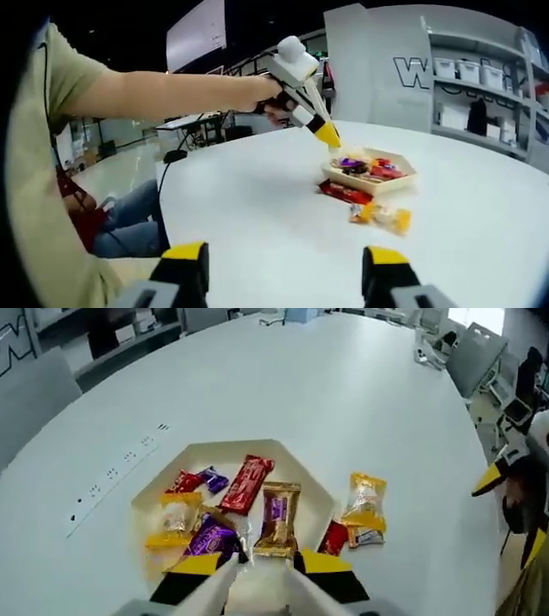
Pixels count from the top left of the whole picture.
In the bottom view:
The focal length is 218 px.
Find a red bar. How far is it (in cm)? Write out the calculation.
Location: (247, 483)
Endpoints: (234, 478), (258, 492)
Span in the image = sqrt((258 - 234)^2 + (492 - 478)^2) = 28 px
Physical span ≈ 3.1 cm
Depth = focal length * physical span / span in the image = 218 * 3.1 / 28 = 24.1 cm
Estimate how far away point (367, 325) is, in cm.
94.4
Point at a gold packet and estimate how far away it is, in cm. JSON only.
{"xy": [279, 514], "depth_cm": 20.1}
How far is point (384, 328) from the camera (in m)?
0.947
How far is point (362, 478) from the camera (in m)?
0.234
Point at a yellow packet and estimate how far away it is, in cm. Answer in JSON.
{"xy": [365, 503], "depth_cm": 20.5}
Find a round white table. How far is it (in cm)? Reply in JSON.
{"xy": [336, 385], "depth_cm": 42.1}
